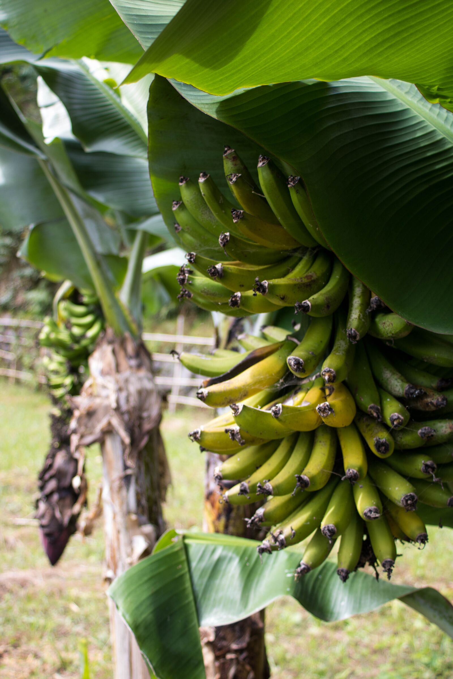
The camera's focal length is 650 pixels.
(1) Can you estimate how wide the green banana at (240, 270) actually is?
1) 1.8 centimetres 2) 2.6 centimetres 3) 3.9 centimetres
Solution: 3
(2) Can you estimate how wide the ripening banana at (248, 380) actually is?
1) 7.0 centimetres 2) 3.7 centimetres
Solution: 2
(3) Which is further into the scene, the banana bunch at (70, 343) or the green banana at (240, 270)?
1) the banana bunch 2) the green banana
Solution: 1
